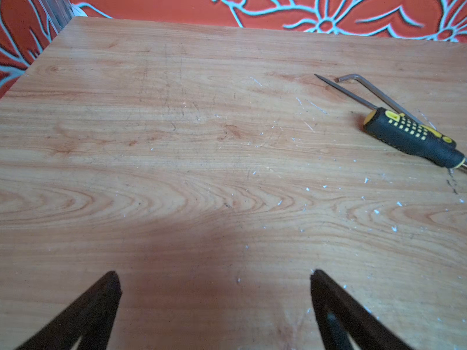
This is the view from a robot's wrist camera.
> Determine the lateral and vertical displacement of the end effector required to align it with the screwdriver at (408, 135) in the gripper's frame. Report lengths in centimetres.
right by 20.8, then up by 2.4
> How much does the wrist need to advance for the fingertips to be even with the screwdriver at (408, 135)? Report lengths in centimetres. Number only.
13.6
